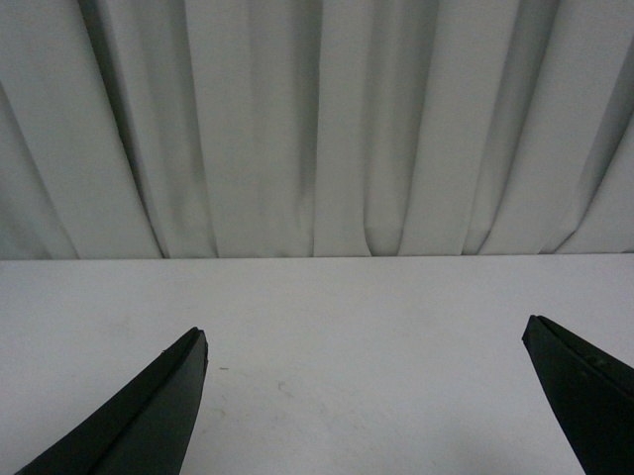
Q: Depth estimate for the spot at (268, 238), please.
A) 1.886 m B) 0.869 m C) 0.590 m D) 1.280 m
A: C
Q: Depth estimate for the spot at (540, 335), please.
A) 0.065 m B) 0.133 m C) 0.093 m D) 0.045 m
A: C
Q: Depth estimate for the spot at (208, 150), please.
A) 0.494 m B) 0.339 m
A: A
